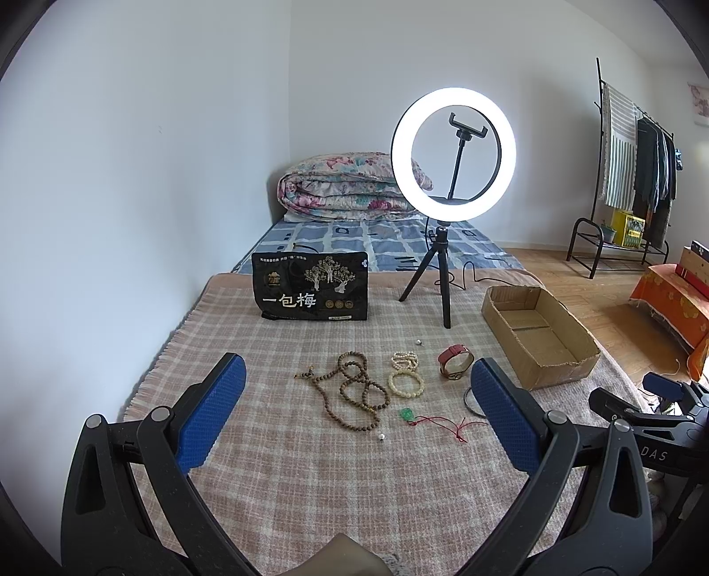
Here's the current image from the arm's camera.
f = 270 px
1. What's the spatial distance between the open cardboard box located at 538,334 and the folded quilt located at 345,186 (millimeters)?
1039 mm.
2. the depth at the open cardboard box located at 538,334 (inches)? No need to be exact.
19 in.
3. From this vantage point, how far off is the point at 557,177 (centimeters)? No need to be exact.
161 cm.
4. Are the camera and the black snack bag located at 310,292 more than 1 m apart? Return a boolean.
False
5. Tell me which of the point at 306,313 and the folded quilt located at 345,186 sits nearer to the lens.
The point at 306,313.
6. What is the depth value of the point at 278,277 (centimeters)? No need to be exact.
53 cm.
